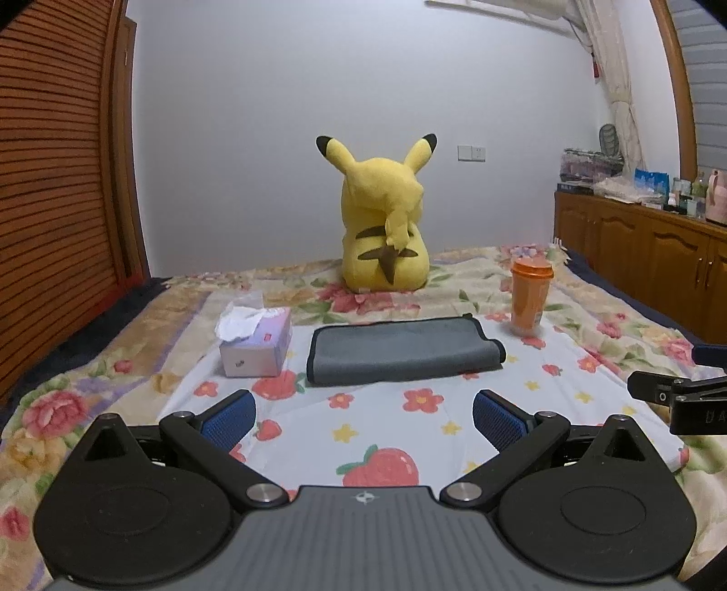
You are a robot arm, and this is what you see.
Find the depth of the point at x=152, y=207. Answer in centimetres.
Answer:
164.7
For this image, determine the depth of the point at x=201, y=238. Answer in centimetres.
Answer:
175.8
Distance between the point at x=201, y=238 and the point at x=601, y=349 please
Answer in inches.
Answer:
75.9
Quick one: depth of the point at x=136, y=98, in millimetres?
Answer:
1360
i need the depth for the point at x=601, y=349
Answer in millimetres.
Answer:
542
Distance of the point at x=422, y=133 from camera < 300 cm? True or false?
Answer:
true
